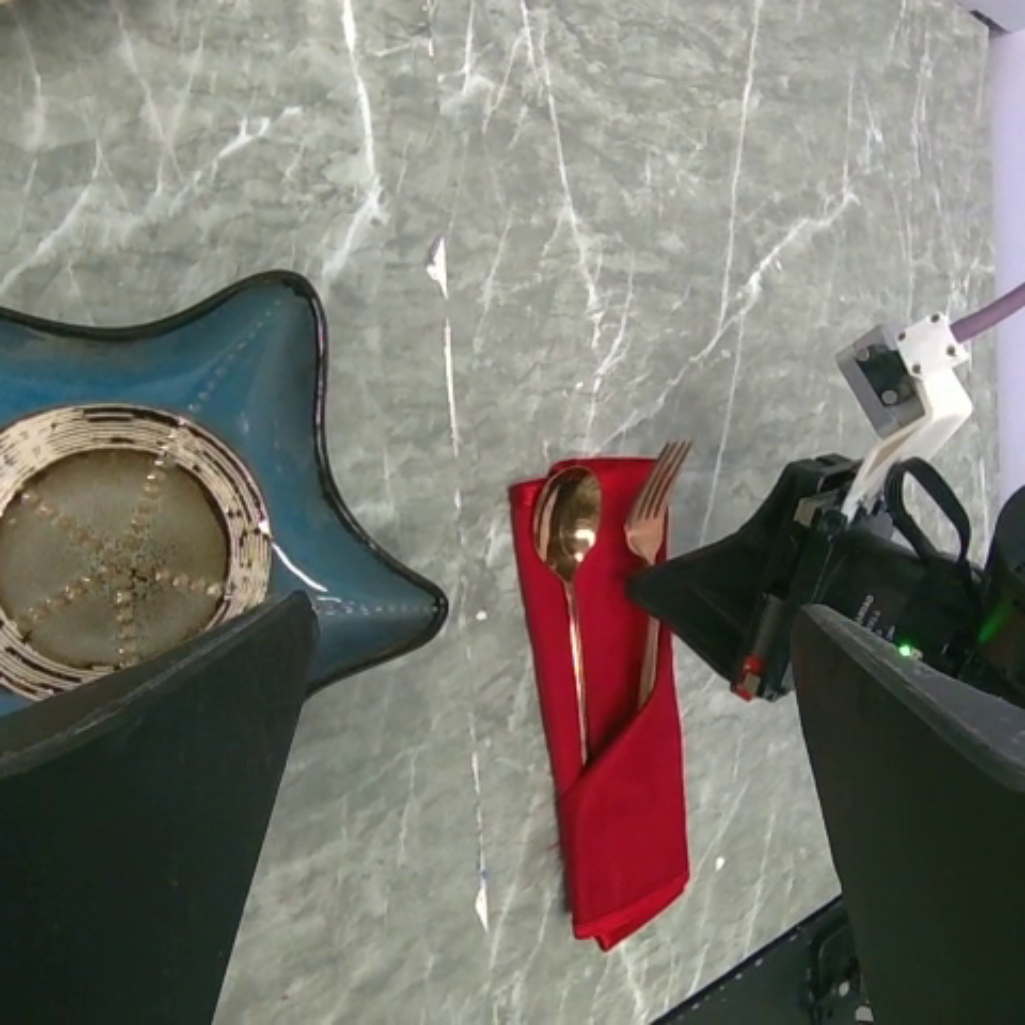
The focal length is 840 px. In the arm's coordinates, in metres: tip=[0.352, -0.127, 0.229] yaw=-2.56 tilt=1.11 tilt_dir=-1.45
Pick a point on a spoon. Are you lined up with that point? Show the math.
Spoon: at (569, 507)
Where the gripper would land, going straight down: (190, 584)
Offset right in the image ≈ 0.165 m
Offset up in the image ≈ 0.035 m
Image right, in the arm's axes = (cos(yaw), sin(yaw)) = (cos(-2.56), sin(-2.56)) = (-0.836, -0.549)
Image up, in the arm's axes = (-sin(yaw), cos(yaw)) = (0.549, -0.836)
Move = offset right × image right + offset up × image up = 0.165 × (-0.836, -0.549) + 0.035 × (0.549, -0.836) = (-0.119, -0.120) m
Goal = tip + move = (0.352, -0.127) + (-0.119, -0.120) = (0.233, -0.247) m
Distance to move = √((-0.119)² + (-0.120)²) = 0.169 m
Lined up (within 0.02 m)? 0.169 ≥ 0.02, so no
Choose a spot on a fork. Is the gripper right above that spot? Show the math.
Fork: at (643, 528)
Where the gripper would land, going straight down: (190, 584)
Offset right in the image ≈ 0.208 m
Offset up in the image ≈ 0.026 m
Image right, in the arm's axes = (cos(yaw), sin(yaw)) = (cos(-2.56), sin(-2.56)) = (-0.836, -0.549)
Image up, in the arm's axes = (-sin(yaw), cos(yaw)) = (0.549, -0.836)
Move = offset right × image right + offset up × image up = 0.208 × (-0.836, -0.549) + 0.026 × (0.549, -0.836) = (-0.160, -0.136) m
Goal = tip + move = (0.352, -0.127) + (-0.160, -0.136) = (0.192, -0.263) m
Distance to move = √((-0.160)² + (-0.136)²) = 0.210 m
Lined up (within 0.02 m)? 0.210 ≥ 0.02, so no
